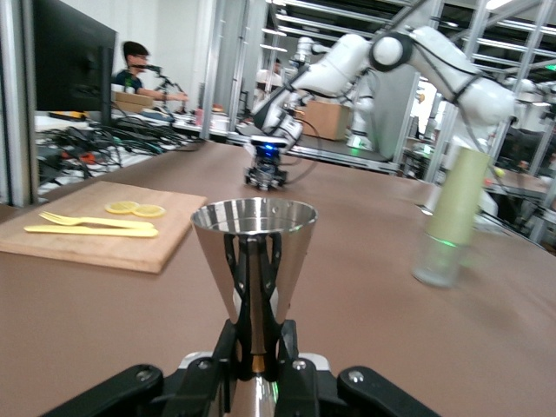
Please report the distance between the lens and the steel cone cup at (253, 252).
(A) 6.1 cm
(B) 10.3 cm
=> (B) 10.3 cm
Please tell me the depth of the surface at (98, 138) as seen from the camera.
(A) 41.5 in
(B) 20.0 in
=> (A) 41.5 in
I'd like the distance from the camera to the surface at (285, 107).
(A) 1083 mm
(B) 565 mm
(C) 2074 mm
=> (A) 1083 mm
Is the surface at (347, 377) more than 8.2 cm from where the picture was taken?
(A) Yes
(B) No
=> (A) Yes
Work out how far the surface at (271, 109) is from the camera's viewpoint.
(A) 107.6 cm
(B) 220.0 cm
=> (A) 107.6 cm
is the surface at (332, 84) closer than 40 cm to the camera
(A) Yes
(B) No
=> (B) No
